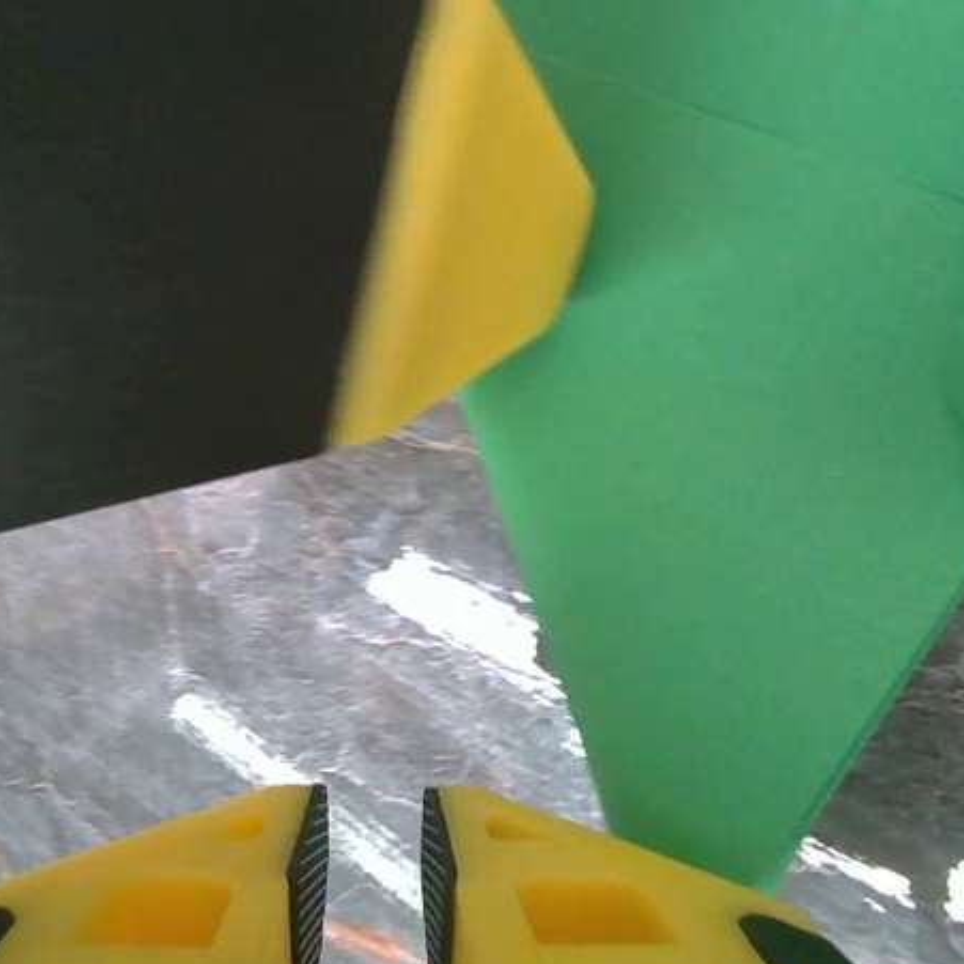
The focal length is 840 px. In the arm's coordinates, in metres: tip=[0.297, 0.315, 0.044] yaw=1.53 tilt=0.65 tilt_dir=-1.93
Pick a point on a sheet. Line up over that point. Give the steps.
Sheet: at (751, 473)
Where the gripper would land: (492, 721)
Offset right in the image ≈ 0.029 m
Offset up in the image ≈ 0.038 m
Image right, in the arm's axes = (cos(yaw), sin(yaw)) = (cos(1.53), sin(1.53)) = (0.041, 0.999)
Image up, in the arm's axes = (-sin(yaw), cos(yaw)) = (-0.999, 0.041)
Move = offset right × image right + offset up × image up = 0.029 × (0.041, 0.999) + 0.038 × (-0.999, 0.041) = (-0.037, 0.031) m
Goal = tip + move = (0.297, 0.315) + (-0.037, 0.031) = (0.260, 0.346) m
Length of the move = √((-0.037)² + 0.031²) = 0.048 m
Lined up to begin with (within 0.02 m)? 0.048 ≥ 0.02, so no
